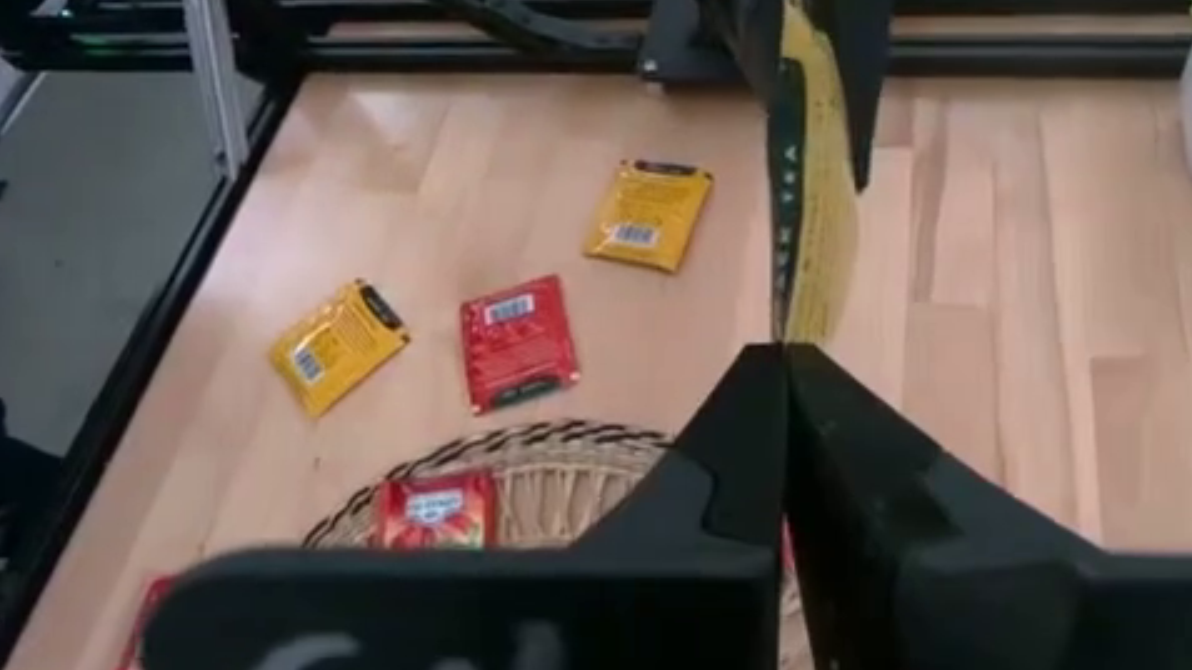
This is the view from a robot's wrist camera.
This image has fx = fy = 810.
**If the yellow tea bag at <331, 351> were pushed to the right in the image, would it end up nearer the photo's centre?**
Yes.

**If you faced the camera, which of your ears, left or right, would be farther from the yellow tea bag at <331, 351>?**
Left.

